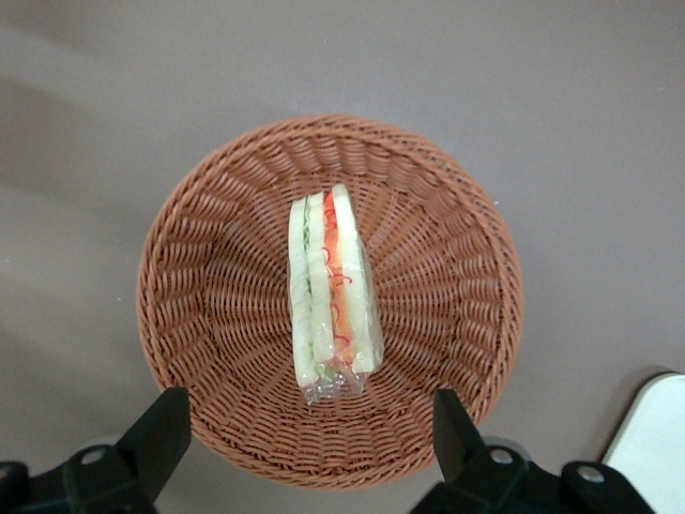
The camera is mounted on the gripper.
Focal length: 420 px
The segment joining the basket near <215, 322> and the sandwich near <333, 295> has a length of 14.7 cm.
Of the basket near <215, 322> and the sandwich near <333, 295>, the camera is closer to the sandwich.
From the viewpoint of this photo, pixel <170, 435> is 13.2 cm away.
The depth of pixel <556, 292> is 36.5 cm.
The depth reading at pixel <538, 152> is 34.6 cm.
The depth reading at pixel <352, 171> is 33.3 cm.
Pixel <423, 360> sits 35.9 cm from the camera.
